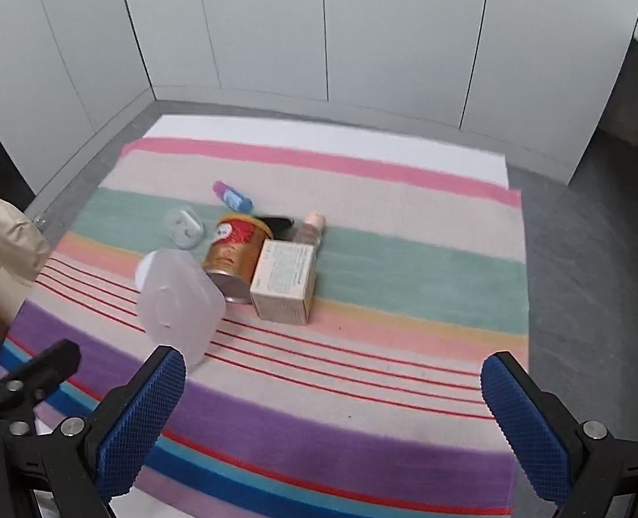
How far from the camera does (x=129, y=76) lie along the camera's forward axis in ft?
4.158

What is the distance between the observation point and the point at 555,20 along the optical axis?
0.624 m

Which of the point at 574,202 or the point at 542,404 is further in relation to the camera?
the point at 574,202

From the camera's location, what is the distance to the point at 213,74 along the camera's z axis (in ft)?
4.103

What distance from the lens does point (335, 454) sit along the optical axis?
0.803 ft

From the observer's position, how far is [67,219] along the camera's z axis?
1059mm

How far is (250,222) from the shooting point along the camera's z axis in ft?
1.024

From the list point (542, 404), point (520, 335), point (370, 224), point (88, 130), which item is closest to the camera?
point (542, 404)

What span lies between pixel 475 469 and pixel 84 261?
0.457m

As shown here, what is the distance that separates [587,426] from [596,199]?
4.334 ft

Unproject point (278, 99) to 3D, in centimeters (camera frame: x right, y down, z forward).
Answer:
(-15.7, -60.3, 125.2)

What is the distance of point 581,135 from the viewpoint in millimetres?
849

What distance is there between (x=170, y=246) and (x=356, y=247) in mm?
201

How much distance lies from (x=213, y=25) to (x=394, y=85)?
69.6 cm

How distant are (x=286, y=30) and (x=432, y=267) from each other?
103.3 centimetres

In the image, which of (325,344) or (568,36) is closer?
(325,344)

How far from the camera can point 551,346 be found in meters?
0.719

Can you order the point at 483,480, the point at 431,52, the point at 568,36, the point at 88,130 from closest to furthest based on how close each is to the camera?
the point at 483,480 < the point at 568,36 < the point at 431,52 < the point at 88,130

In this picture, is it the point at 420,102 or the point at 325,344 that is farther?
the point at 420,102

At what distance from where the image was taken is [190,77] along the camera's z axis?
129.7 cm

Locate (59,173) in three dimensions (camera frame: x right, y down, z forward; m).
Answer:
(-1.038, -0.331, 1.111)

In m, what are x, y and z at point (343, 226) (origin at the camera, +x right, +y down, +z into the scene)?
(0.026, -0.034, 0.370)

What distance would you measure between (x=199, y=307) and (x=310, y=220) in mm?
144
